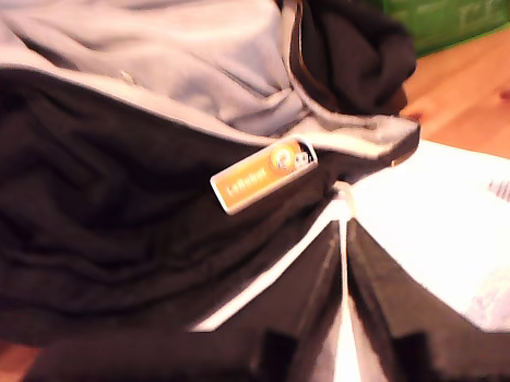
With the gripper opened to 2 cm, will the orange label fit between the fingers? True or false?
False
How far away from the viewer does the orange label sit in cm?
46.1 cm
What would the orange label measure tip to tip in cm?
10.1 cm
